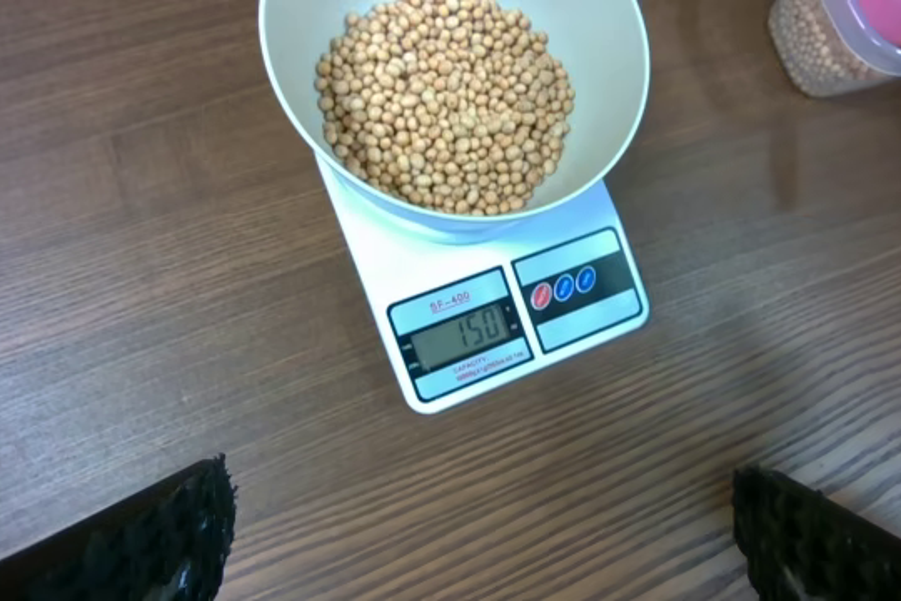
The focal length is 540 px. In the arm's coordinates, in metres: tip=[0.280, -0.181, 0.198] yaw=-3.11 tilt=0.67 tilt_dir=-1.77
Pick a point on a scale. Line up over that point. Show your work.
Scale: pixel (493, 308)
Spot straight below the gripper: (426, 434)
Offset right in the picture ≈ 0.033 m
Offset up in the picture ≈ 0.069 m
Picture right, in the arm's axes = (cos(yaw), sin(yaw)) = (cos(-3.11), sin(-3.11)) = (-1.000, -0.032)
Picture up, in the arm's axes = (-sin(yaw), cos(yaw)) = (0.032, -1.000)
Move = offset right × picture right + offset up × picture up = 0.033 × (-1.000, -0.032) + 0.069 × (0.032, -1.000) = (-0.031, -0.070) m
Target = tip + move = (0.280, -0.181) + (-0.031, -0.070) = (0.249, -0.251) m
Distance to move = √((-0.031)² + (-0.070)²) = 0.077 m
Lined up to begin with (within 0.02 m)? 0.077 ≥ 0.02, so no
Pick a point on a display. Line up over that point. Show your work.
Display: pixel (471, 333)
Spot straight below the gripper: (426, 434)
Offset right in the picture ≈ 0.022 m
Offset up in the picture ≈ 0.054 m
Picture right, in the arm's axes = (cos(yaw), sin(yaw)) = (cos(-3.11), sin(-3.11)) = (-1.000, -0.032)
Picture up, in the arm's axes = (-sin(yaw), cos(yaw)) = (0.032, -1.000)
Move = offset right × picture right + offset up × picture up = 0.022 × (-1.000, -0.032) + 0.054 × (0.032, -1.000) = (-0.020, -0.055) m
Target = tip + move = (0.280, -0.181) + (-0.020, -0.055) = (0.260, -0.236) m
Distance to move = √((-0.020)² + (-0.055)²) = 0.059 m
Lined up to begin with (within 0.02 m)? 0.059 ≥ 0.02, so no
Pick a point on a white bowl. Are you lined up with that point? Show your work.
White bowl: pixel (598, 32)
Spot straight below the gripper: (426, 434)
Offset right in the picture ≈ 0.074 m
Offset up in the picture ≈ 0.201 m
Picture right, in the arm's axes = (cos(yaw), sin(yaw)) = (cos(-3.11), sin(-3.11)) = (-1.000, -0.032)
Picture up, in the arm's axes = (-sin(yaw), cos(yaw)) = (0.032, -1.000)
Move = offset right × picture right + offset up × picture up = 0.074 × (-1.000, -0.032) + 0.201 × (0.032, -1.000) = (-0.068, -0.203) m
Target = tip + move = (0.280, -0.181) + (-0.068, -0.203) = (0.212, -0.384) m
Distance to move = √((-0.068)² + (-0.203)²) = 0.214 m
Lined up (within 0.02 m)? 0.214 ≥ 0.02, so no
